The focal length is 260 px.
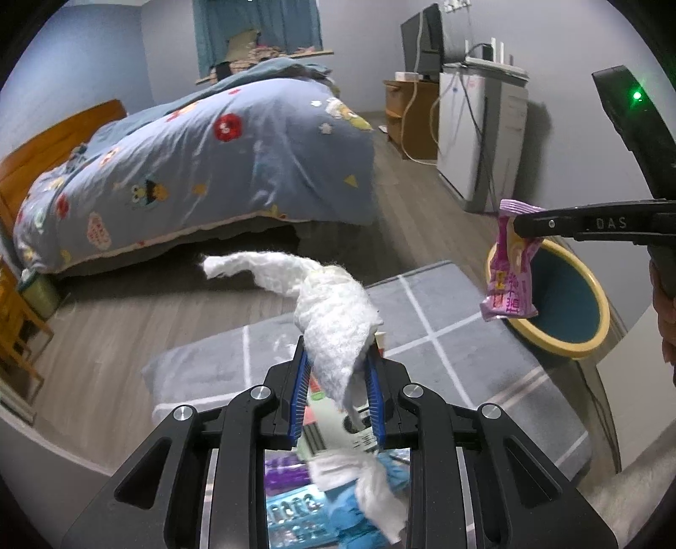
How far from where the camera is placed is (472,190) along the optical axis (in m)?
0.902

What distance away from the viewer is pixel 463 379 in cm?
27.7

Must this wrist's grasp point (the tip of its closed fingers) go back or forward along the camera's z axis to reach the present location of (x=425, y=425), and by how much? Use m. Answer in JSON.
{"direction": "back", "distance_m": 0.067}

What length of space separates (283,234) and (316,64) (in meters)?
0.816

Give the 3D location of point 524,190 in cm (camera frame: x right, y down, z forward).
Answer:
(79.8, -37.9, 85.6)

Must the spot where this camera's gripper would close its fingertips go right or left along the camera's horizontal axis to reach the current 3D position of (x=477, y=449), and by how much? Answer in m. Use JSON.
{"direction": "right", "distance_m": 0.044}

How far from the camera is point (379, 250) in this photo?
83.2 cm

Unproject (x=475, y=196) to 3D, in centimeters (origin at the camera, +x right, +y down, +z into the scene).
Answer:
(55.1, -33.4, 90.9)

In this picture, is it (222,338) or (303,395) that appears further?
(222,338)

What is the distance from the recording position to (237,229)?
0.704 meters

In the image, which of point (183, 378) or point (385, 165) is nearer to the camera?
point (183, 378)

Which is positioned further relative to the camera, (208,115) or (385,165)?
(385,165)

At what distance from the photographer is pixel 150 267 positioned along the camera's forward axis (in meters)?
0.894

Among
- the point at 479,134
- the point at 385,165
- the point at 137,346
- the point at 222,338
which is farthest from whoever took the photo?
the point at 385,165

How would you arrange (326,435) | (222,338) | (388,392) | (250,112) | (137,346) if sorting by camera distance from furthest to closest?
(137,346)
(250,112)
(222,338)
(326,435)
(388,392)

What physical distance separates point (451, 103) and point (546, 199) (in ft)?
1.805

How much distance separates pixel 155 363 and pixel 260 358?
0.611ft

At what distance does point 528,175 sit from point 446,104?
0.466 meters

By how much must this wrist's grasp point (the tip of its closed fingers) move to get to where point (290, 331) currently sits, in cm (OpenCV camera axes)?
(-6.7, 3.8, 22.4)

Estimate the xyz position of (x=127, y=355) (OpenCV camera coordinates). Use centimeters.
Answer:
(-66.3, 24.0, 59.1)

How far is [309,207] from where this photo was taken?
60.4 cm

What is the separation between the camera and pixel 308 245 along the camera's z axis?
0.737 metres

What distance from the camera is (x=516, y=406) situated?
0.234 metres

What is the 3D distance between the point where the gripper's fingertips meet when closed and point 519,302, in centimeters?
18.0

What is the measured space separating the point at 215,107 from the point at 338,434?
742 millimetres

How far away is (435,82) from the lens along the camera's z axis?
1101 mm

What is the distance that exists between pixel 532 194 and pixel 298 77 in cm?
98.2
